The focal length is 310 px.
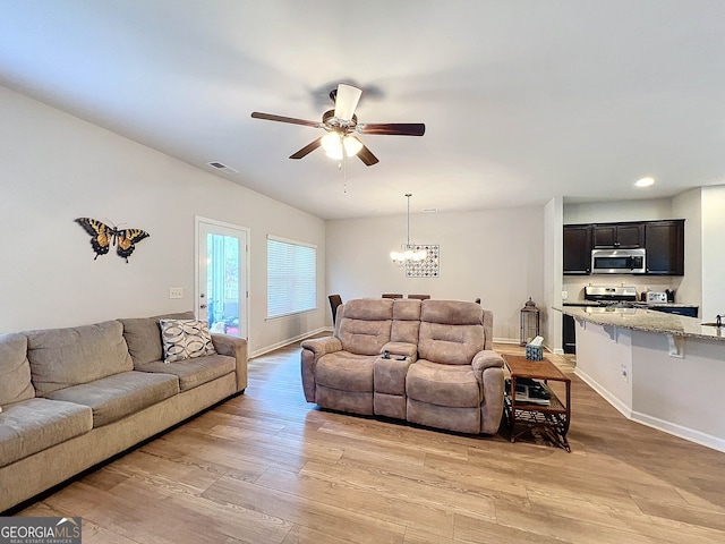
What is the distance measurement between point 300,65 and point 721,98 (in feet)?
10.1

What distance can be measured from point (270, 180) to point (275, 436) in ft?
10.8

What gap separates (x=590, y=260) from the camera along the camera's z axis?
5.35m

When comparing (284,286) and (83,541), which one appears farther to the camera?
(284,286)

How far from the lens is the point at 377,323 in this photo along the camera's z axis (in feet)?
11.9

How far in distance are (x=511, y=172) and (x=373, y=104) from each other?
2.43 metres

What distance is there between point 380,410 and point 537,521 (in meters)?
1.42

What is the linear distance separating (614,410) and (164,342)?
4.56 metres

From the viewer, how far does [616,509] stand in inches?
69.6

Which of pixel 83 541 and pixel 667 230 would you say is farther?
pixel 667 230

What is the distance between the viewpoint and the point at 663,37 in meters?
1.72

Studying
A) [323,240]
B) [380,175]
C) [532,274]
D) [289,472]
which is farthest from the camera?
[323,240]

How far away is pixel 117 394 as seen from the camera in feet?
7.28

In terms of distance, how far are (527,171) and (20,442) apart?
16.8ft

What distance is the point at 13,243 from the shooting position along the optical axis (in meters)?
2.38

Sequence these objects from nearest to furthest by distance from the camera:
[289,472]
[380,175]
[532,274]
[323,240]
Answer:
[289,472], [380,175], [532,274], [323,240]

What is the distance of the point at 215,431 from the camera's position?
8.75ft

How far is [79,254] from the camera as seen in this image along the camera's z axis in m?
2.79

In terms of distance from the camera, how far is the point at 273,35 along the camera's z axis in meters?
1.74

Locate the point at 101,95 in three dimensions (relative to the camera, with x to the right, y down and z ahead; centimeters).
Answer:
(-203, -137, 238)

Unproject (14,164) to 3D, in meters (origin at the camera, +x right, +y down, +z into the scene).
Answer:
(-2.72, -0.84, 2.39)

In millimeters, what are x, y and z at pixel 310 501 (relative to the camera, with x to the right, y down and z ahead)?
(-309, 1376, 1835)

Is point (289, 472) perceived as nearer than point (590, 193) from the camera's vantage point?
Yes
